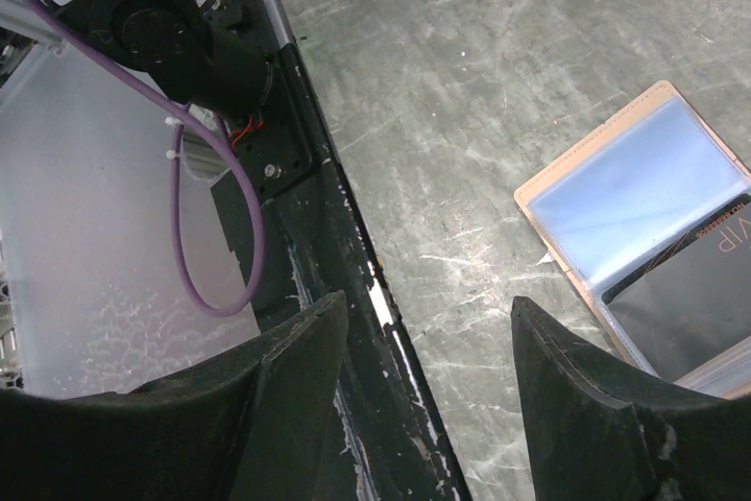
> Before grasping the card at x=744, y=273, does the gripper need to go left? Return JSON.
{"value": false}
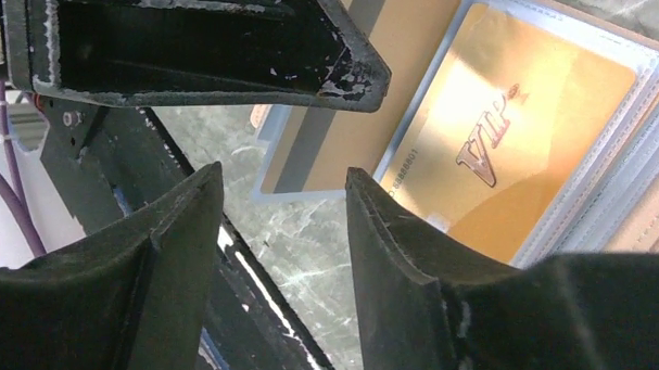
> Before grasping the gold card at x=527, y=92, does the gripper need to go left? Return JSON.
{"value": false}
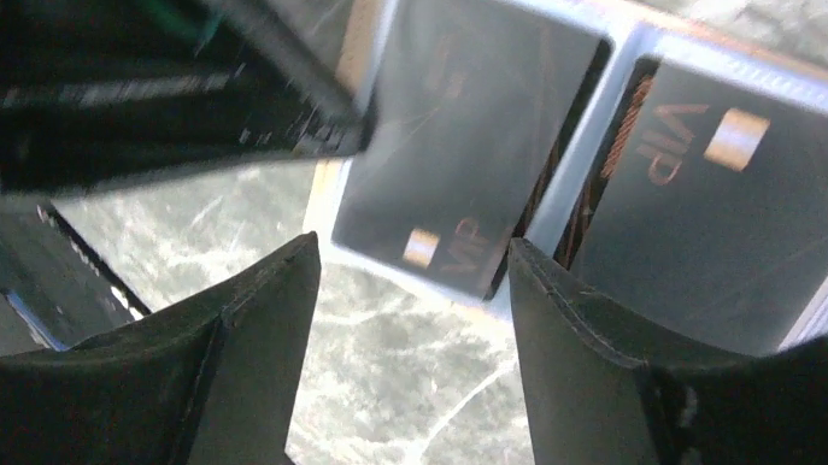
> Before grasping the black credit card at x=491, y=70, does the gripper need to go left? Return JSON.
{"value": false}
